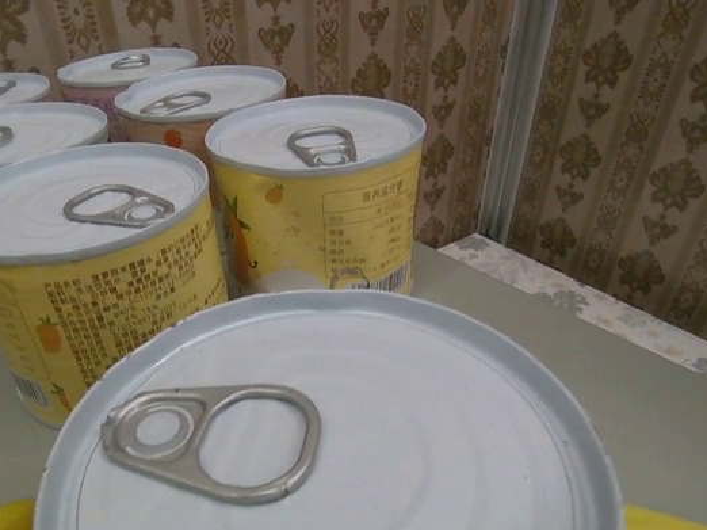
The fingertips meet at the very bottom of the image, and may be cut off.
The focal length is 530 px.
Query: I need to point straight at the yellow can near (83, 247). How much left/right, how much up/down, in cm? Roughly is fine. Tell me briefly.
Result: The offset is 5 centimeters left and 3 centimeters up.
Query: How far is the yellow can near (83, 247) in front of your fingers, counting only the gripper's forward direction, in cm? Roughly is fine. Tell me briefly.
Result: That'd be 5 centimeters.
